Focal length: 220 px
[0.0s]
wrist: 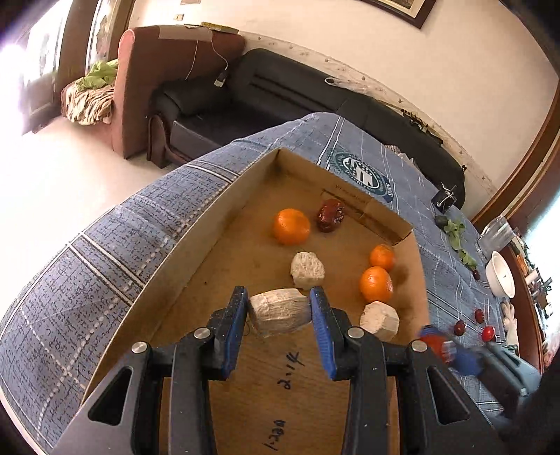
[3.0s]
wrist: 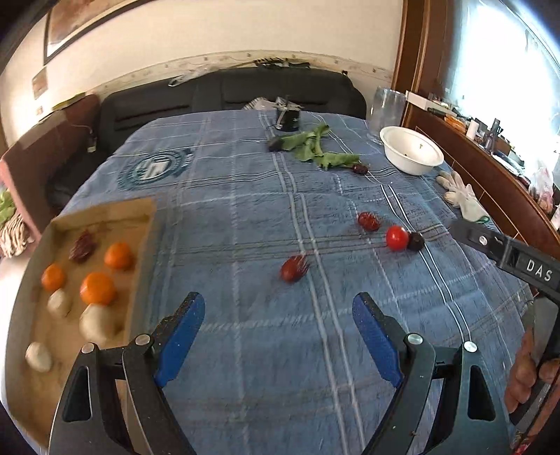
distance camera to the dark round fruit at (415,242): 23 centimetres
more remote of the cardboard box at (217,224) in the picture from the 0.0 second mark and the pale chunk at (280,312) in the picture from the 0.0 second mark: the cardboard box
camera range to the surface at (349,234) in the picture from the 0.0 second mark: 24 centimetres
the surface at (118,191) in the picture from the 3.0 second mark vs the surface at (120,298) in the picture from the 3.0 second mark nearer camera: the surface at (120,298) in the picture from the 3.0 second mark
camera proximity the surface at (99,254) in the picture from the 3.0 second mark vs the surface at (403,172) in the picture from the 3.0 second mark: the surface at (99,254) in the picture from the 3.0 second mark
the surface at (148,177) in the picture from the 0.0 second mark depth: 114 centimetres
